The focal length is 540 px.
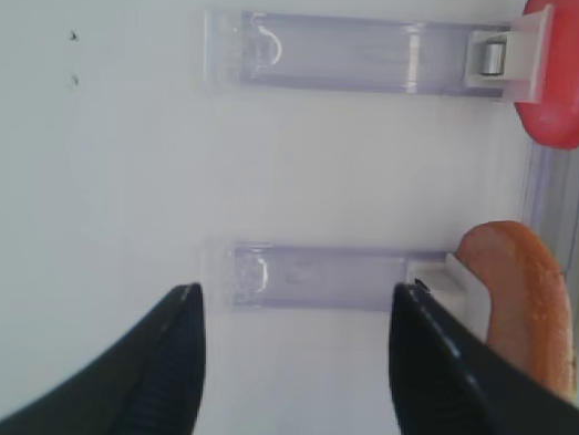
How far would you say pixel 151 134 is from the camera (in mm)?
267

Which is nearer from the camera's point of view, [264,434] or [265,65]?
[265,65]

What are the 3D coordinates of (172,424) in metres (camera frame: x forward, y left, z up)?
(0.096, 0.020, -0.035)

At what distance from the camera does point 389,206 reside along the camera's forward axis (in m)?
0.280

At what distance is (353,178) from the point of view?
27.6 centimetres

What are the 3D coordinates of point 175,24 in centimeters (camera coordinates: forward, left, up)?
(25.4, 5.4, 9.2)

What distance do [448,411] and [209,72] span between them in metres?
0.211

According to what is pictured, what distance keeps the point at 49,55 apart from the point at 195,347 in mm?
202

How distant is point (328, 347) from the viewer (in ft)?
0.982

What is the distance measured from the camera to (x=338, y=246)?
285mm

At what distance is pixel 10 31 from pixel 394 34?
182 millimetres

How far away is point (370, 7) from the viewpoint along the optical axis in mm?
255

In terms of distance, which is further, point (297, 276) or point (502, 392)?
point (297, 276)

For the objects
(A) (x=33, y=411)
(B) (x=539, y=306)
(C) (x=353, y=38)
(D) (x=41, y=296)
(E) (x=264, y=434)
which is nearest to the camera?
(A) (x=33, y=411)

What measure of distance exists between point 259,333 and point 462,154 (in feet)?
0.466

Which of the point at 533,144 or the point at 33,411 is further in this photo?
the point at 533,144

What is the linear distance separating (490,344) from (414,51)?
139 mm

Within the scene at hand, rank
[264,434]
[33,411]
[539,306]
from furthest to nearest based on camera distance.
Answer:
[264,434]
[539,306]
[33,411]

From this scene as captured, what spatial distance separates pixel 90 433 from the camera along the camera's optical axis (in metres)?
0.066

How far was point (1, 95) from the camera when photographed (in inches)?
10.21

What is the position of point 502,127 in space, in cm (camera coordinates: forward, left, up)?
(27.2, -10.8, 4.5)

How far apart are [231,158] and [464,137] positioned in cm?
11.8

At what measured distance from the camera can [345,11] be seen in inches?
10.03
